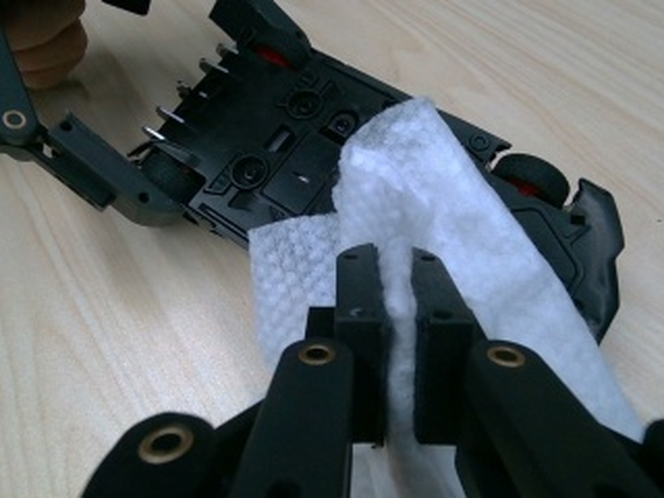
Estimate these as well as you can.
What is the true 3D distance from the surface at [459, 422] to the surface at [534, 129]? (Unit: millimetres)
Around 137 mm.
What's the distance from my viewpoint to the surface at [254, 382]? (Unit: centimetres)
13.3 cm or so.
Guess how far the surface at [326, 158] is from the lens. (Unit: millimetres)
135 mm.
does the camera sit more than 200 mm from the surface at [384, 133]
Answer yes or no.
no
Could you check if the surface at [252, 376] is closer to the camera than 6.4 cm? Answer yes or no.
no
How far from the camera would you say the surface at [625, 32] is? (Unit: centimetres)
19.6 cm or so.
